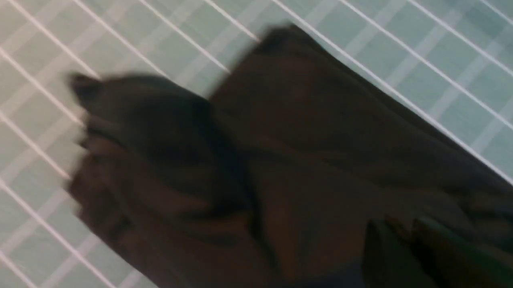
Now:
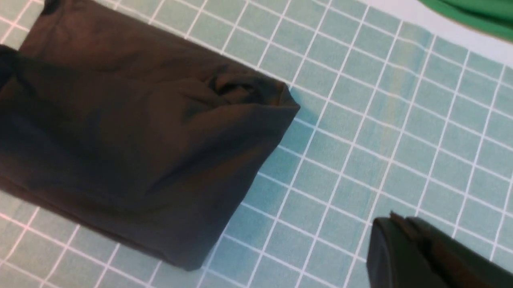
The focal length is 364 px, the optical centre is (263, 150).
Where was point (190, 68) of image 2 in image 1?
[436, 171]
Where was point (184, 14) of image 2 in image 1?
[437, 88]
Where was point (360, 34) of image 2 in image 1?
out of view
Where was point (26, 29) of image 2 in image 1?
[224, 67]
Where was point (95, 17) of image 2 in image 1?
[319, 70]
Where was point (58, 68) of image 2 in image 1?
[261, 132]
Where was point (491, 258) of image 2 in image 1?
out of view
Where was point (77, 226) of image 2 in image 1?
out of view
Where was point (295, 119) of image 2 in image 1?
out of view
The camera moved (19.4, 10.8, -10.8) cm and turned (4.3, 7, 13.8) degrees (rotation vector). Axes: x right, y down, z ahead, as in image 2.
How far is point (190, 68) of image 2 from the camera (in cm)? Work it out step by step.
Same point in image 1: (436, 171)
Lens distortion: small
With the camera's turn undone = (436, 171) rotated by (-4.3, -7, -13.8) degrees = (388, 162)
Disparity in x = 388 − 190 = 198 px
Pixels from centre = 388 − 263 = 125 px
Depth = (focal length × move right − pixels from centre × move ahead) / disparity = (364 × 19.4 − 125 × (-10.8)) / 198 = (7061.6 − (-1350)) / 198 = 8411.6 / 198 = 42.5 cm
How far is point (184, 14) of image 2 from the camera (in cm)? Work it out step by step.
Same point in image 1: (437, 88)
Lens distortion: small
With the camera's turn undone = (437, 88) rotated by (-4.3, -7, -13.8) degrees = (369, 86)
Disparity in x = 369 − 184 = 185 px
Pixels from centre = 369 − 263 = 106 px
Depth = (focal length × move right − pixels from centre × move ahead) / disparity = (364 × 19.4 − 106 × (-10.8)) / 185 = (7061.6 − (-1144.8)) / 185 = 8206.4 / 185 = 44.4 cm
